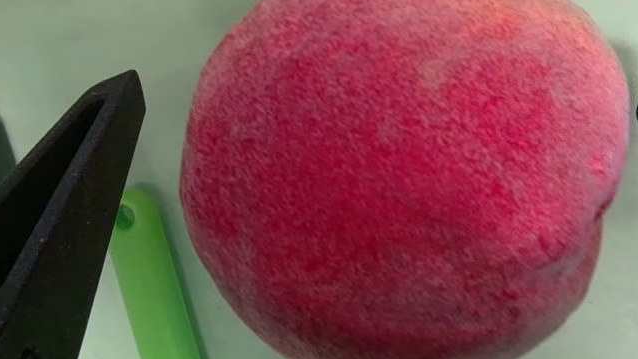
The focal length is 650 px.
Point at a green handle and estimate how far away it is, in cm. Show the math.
Position in the image: (160, 318)
Edge pixels: (136, 342), (192, 323)
Size in the image = sqrt((192 - 136)^2 + (342 - 323)^2) = 59 px
Real size ≈ 1.4 cm
Depth = focal length * real size / size in the image = 650 * 1.4 / 59 = 15.4 cm
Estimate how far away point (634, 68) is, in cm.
13.3
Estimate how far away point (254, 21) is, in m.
0.090
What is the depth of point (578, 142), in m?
0.073
